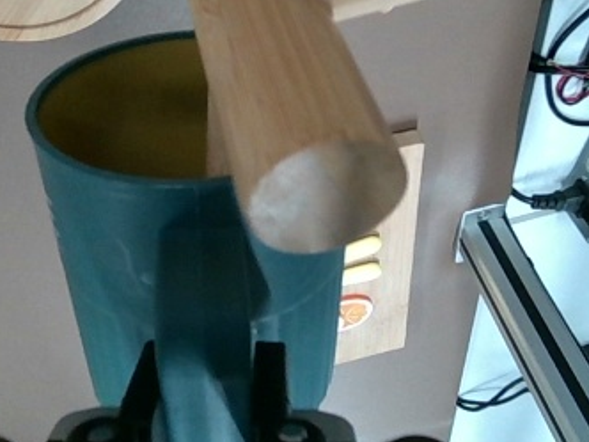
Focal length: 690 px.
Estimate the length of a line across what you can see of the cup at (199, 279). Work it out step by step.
Real size ≈ 5.5 cm
Opposite edges: (76, 310), (301, 254)
Apparent size = sqrt((301 - 76)^2 + (310 - 254)^2) = 232 px
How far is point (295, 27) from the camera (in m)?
0.109
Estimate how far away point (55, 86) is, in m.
0.178
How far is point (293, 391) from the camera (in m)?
0.174
